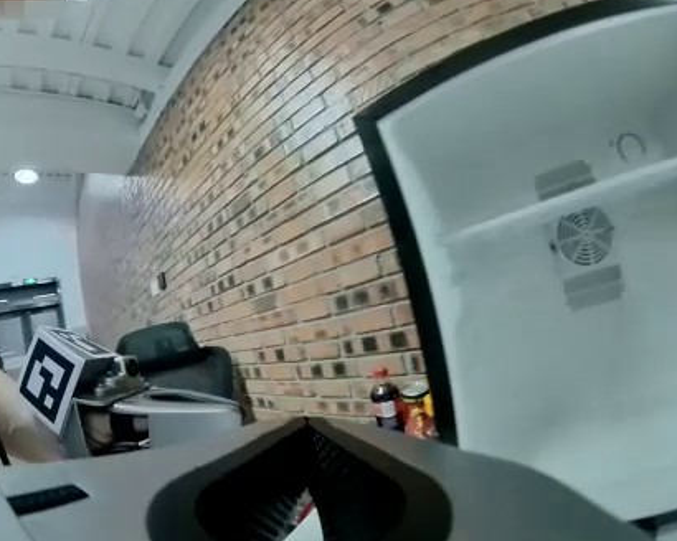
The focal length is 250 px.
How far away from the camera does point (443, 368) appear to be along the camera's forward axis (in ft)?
0.657

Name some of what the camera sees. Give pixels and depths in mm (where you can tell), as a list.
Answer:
- cola bottle [385, 403]: 440 mm
- fridge [527, 198]

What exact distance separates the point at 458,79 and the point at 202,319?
1.144m

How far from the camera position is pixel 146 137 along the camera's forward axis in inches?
51.17

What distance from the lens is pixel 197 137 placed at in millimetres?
952

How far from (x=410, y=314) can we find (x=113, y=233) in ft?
8.694

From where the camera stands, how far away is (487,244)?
11.56 inches

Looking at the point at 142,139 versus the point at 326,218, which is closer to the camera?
the point at 326,218

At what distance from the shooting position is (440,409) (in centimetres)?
20.4

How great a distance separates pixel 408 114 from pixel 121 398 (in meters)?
0.340

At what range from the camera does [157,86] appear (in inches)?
46.67

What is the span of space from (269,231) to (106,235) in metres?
2.551

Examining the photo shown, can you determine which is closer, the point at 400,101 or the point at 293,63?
the point at 400,101

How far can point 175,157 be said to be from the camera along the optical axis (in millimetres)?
1066

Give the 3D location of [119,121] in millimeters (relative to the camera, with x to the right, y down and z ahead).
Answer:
(-1554, -1148, 1276)

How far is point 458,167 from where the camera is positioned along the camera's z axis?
247 millimetres

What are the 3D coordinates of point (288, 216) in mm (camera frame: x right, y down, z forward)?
(-146, -159, 714)

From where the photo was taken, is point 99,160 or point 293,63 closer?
point 293,63
